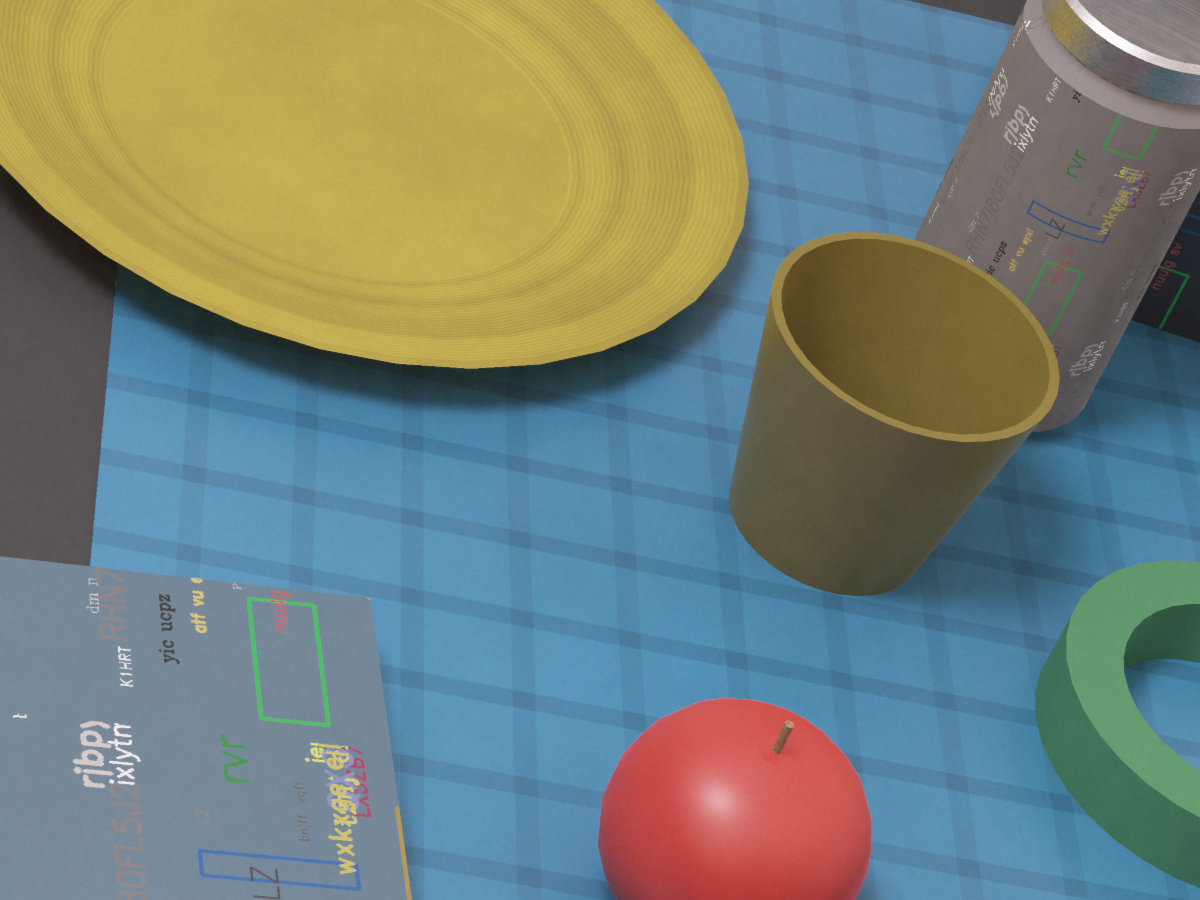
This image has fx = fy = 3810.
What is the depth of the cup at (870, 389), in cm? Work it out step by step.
Real span ≈ 10.5 cm
Edge pixels: (746, 540), (973, 266)
Span in the image = √((973 − 746)² + (540 − 266)²) = 356 px
Depth = focal length × real span ÷ span in the image = 3810 × 10.5 ÷ 356 = 112.4 cm
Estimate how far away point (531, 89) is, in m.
1.243
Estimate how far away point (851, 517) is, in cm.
108.7
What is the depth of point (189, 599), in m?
0.999
